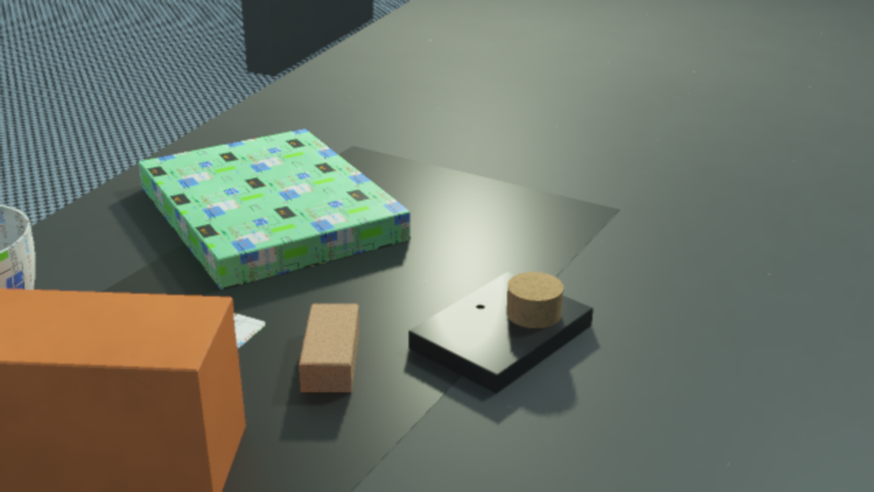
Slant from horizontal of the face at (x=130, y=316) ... 0°
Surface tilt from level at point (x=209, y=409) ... 90°
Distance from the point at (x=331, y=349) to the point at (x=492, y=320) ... 9.3 centimetres
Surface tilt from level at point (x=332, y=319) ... 0°
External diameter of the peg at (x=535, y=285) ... 3.1 centimetres
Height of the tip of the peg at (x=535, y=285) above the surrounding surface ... 1.8 centimetres
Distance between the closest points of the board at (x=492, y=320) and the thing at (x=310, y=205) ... 8.5 centimetres
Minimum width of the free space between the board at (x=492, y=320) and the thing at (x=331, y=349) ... 2.8 centimetres
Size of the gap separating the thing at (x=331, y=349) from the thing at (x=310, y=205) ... 6.8 centimetres
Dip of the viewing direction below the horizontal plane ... 28°
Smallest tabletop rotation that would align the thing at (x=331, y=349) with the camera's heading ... 0°
